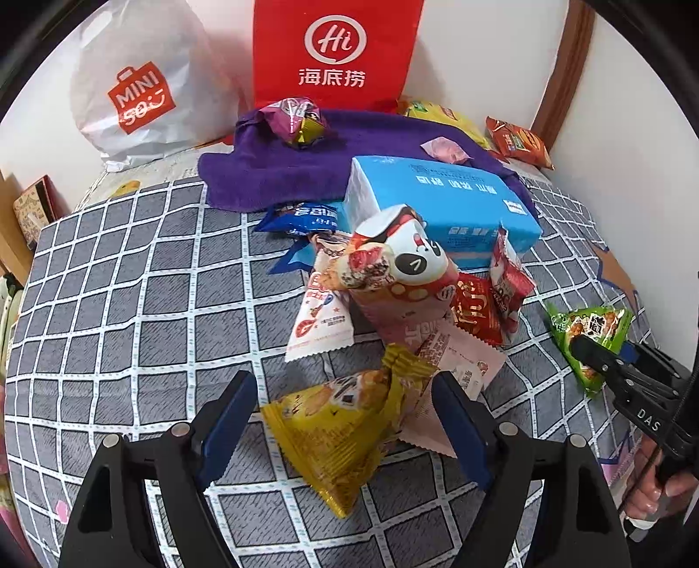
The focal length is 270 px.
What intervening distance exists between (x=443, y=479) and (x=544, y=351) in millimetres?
133

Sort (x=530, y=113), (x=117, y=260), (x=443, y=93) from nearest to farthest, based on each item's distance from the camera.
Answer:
(x=117, y=260)
(x=443, y=93)
(x=530, y=113)

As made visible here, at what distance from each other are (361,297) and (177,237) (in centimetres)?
17.2

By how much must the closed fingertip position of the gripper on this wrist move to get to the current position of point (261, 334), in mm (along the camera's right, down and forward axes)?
(-51, -16, 29)

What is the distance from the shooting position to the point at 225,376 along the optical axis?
142 millimetres

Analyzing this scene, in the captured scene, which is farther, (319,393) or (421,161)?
(421,161)

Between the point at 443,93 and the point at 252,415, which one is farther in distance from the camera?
the point at 443,93

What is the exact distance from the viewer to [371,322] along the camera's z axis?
160 mm

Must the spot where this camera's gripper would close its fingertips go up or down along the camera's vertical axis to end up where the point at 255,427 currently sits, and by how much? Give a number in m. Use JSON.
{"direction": "down", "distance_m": 0.030}

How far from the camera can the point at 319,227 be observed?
0.18m

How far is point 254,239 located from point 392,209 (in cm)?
11.8

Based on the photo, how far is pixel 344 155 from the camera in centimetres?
29.5

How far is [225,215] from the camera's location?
0.22 meters

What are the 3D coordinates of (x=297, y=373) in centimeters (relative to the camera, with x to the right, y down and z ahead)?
(-2.7, 4.0, 14.8)

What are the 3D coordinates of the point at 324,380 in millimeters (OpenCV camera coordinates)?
(-12, 43, 147)

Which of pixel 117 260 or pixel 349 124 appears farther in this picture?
pixel 349 124

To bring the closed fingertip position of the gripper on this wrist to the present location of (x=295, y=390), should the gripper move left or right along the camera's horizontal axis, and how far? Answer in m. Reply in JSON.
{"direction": "left", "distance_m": 0.027}

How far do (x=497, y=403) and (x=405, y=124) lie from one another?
0.40 meters

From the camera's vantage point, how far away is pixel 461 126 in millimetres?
381

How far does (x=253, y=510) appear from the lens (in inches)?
4.02

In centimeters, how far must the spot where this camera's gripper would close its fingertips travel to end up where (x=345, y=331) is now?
2.3

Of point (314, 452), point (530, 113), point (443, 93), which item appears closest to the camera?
point (314, 452)

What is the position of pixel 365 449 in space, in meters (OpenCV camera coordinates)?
(0.008, 0.055, 0.092)

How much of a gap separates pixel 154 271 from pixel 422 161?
23.4cm

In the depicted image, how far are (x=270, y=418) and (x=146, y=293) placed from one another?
134 millimetres

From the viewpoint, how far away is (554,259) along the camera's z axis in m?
0.25

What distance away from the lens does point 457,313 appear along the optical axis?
0.540 ft
